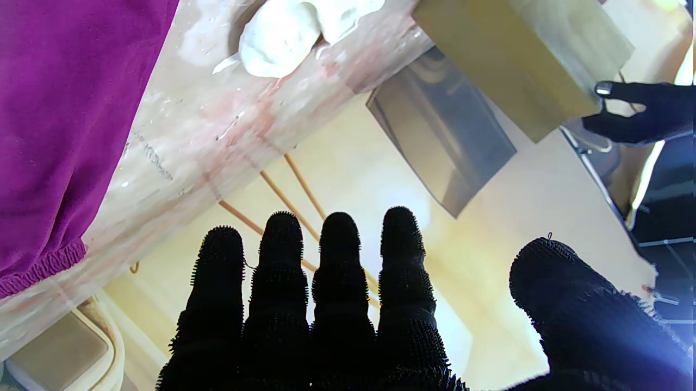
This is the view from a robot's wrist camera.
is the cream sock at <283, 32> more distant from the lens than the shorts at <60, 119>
yes
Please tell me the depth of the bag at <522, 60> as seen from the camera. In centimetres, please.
The camera is 39.9 centimetres from the bag at <522, 60>.
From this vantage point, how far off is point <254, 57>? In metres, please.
I'd say 0.209 metres.
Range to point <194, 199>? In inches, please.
I'd say 16.4 inches.
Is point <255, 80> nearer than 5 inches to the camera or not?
no
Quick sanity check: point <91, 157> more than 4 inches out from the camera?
yes
